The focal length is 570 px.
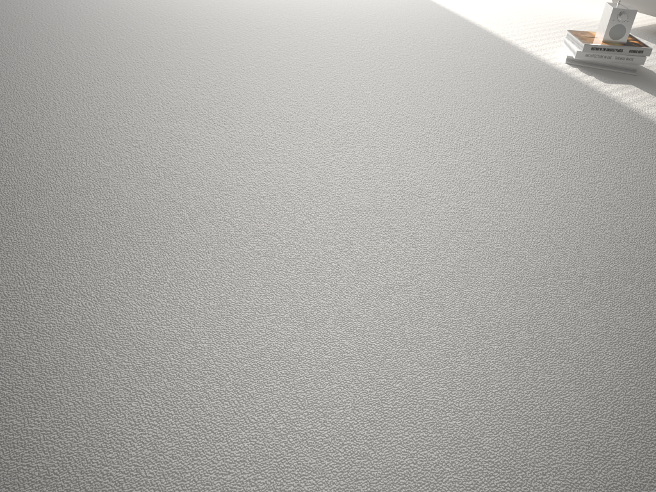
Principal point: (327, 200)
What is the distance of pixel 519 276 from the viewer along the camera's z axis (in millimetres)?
1106

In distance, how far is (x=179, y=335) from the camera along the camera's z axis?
922mm

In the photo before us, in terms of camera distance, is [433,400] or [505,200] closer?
[433,400]

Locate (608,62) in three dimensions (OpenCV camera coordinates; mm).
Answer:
(1086, -534, 2190)

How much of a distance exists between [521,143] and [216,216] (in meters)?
0.90

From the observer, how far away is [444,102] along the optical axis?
1.82 metres

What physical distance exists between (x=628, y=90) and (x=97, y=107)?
179cm

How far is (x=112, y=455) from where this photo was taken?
2.43ft

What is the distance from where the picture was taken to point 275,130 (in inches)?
62.1

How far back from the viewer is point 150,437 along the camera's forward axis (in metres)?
0.77

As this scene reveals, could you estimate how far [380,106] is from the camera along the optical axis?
69.6 inches

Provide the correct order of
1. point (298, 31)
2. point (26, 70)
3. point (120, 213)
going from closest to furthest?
1. point (120, 213)
2. point (26, 70)
3. point (298, 31)

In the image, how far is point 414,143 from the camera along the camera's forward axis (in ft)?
5.13

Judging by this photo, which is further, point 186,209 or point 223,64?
point 223,64

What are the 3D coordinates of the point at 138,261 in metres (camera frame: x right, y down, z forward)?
(-0.36, 0.11, 1.07)

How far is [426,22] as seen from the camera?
263 centimetres

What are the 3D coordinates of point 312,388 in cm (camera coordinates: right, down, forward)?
(-2, 28, 85)

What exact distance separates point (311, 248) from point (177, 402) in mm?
418

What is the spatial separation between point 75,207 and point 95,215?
0.06 meters

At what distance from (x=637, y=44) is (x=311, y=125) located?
143 centimetres

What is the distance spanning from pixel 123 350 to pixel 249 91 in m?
1.08

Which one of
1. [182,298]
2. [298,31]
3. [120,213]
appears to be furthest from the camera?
[298,31]
